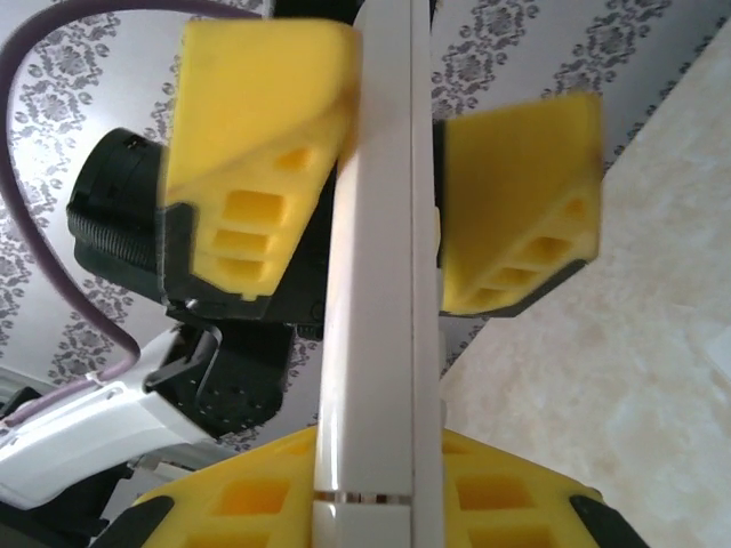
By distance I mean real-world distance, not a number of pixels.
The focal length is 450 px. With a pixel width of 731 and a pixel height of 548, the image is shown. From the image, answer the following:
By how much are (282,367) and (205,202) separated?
0.168 m

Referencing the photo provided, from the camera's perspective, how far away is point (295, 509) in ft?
0.197

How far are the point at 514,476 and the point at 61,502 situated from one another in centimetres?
39.8

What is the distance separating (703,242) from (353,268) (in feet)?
1.453

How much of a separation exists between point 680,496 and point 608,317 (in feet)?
0.571

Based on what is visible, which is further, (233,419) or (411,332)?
(233,419)

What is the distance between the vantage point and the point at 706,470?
0.308 metres

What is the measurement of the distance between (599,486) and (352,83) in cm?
41.4

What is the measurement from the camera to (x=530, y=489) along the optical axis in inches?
2.57

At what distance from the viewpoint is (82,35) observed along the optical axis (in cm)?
49.9

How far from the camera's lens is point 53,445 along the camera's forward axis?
0.288 metres

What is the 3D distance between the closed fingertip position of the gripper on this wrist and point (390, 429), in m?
0.038

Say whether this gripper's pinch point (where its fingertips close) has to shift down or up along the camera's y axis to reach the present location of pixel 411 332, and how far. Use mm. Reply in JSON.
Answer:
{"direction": "up", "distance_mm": 28}

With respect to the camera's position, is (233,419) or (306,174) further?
(233,419)

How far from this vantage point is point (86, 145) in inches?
21.51

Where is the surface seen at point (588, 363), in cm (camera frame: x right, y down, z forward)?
(21.9, 8.3, 43.9)

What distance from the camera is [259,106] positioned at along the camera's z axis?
0.071m

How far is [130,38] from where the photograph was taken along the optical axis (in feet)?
1.652

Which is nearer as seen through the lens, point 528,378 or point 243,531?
point 243,531

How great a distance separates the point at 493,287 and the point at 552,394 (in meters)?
0.397

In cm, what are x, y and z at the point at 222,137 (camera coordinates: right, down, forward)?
(-2.4, -2.3, 7.3)

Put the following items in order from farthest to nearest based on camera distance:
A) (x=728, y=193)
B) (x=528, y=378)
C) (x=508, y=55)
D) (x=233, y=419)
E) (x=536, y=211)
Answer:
(x=508, y=55) > (x=528, y=378) > (x=728, y=193) > (x=233, y=419) > (x=536, y=211)

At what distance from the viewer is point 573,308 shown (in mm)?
492

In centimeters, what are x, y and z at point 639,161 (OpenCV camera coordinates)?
(31.1, -13.4, 50.7)

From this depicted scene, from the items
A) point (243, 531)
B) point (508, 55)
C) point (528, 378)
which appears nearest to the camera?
point (243, 531)

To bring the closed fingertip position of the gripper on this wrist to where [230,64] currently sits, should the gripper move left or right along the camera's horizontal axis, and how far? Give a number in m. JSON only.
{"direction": "left", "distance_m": 0.023}

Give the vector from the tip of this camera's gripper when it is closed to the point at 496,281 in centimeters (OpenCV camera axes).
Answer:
(3.2, -3.5, 2.1)
